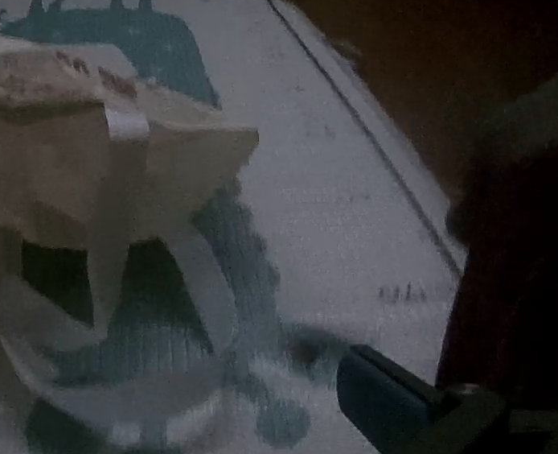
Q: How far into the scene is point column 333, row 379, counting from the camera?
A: Its depth is about 30.5 centimetres.
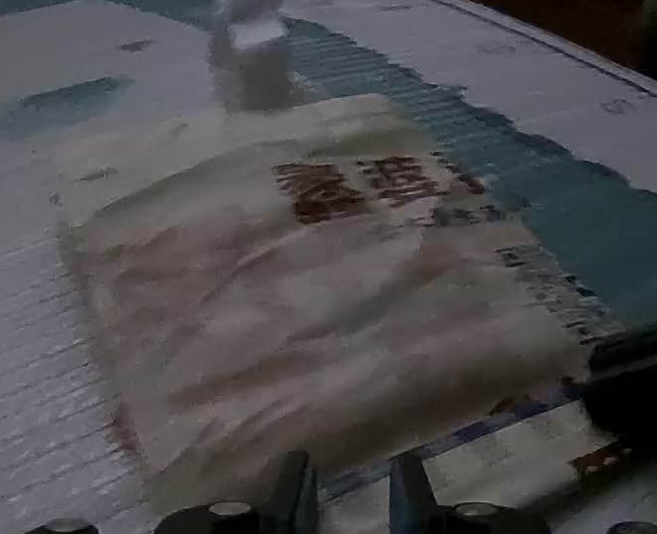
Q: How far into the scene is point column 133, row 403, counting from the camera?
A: Its depth is about 18.4 centimetres.
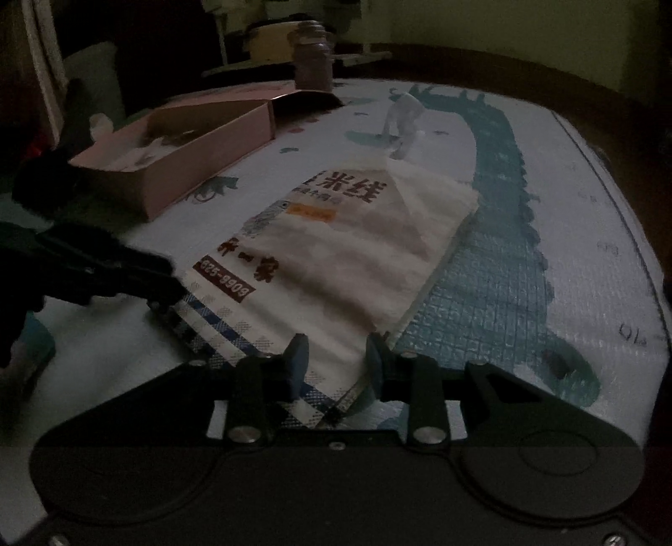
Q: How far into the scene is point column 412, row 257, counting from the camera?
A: Its depth is about 21.0 centimetres.
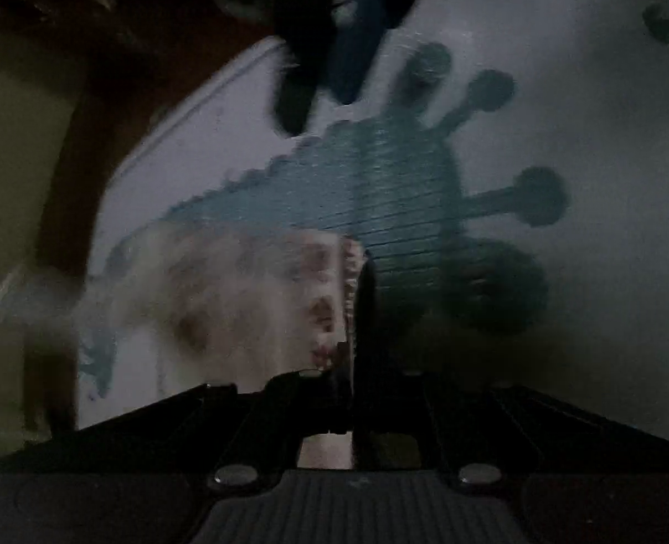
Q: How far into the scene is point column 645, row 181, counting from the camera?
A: Its depth is about 13.3 centimetres.
